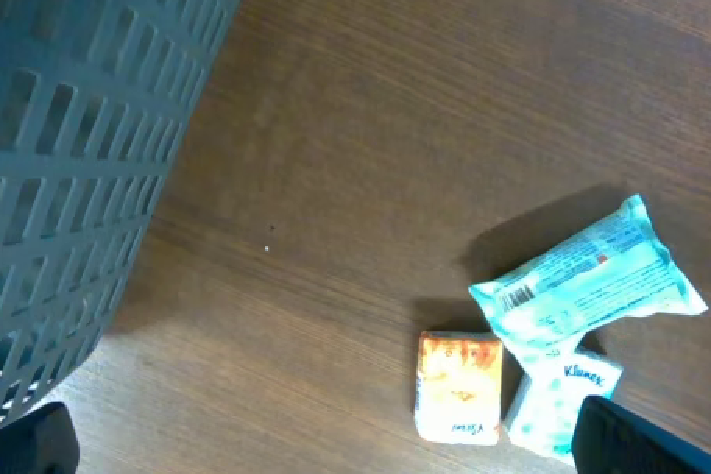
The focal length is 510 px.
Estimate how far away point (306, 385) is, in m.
0.381
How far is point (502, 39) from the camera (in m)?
0.345
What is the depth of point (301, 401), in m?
0.382
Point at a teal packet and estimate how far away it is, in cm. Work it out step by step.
Position in the image: (605, 278)
Endpoints: (505, 345), (669, 253)
Span in pixels = √((669 - 505)² + (345 - 253)²) = 188 px
Physical span ≈ 11.5 cm
Depth = focal length × physical span / span in pixels = 510 × 11.5 / 188 = 31.2 cm
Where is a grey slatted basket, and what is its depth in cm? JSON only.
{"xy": [21, 74], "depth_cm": 15.7}
